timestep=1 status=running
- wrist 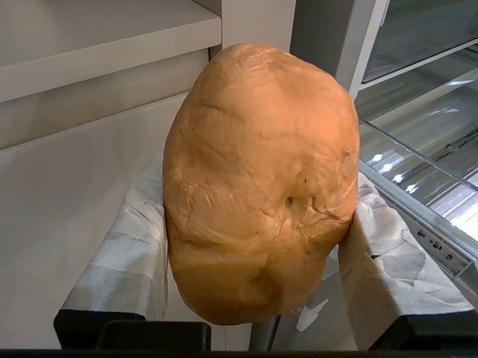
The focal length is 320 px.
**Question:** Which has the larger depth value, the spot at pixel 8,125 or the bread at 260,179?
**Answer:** Of the spot at pixel 8,125 and the bread at 260,179, the one with the larger depth is the spot at pixel 8,125.

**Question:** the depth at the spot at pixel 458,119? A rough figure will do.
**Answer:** The z-distance from the camera to the spot at pixel 458,119 is 59 cm.

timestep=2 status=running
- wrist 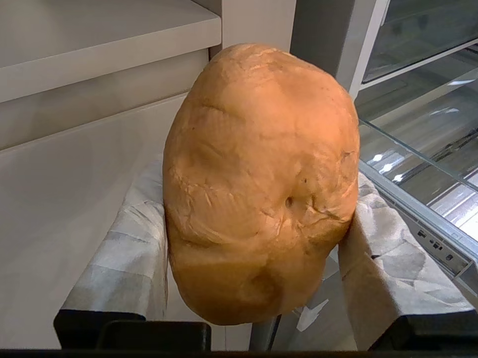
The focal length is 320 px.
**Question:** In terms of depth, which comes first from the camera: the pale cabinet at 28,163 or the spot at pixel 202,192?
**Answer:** Of the two, the pale cabinet at 28,163 and the spot at pixel 202,192, the one nearest the camera is the spot at pixel 202,192.

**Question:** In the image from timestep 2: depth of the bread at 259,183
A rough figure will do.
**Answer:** Measured from the camera, the bread at 259,183 is 10 cm away.

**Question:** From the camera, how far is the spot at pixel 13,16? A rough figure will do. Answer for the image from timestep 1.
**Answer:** In camera coordinates, the spot at pixel 13,16 has a depth of 20 cm.

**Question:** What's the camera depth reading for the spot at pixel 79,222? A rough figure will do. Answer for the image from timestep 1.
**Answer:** The distance from the camera to the spot at pixel 79,222 is 25 cm.

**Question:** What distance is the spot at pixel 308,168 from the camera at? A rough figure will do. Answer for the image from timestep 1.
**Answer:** Looking through the camera, the spot at pixel 308,168 is about 11 cm away.

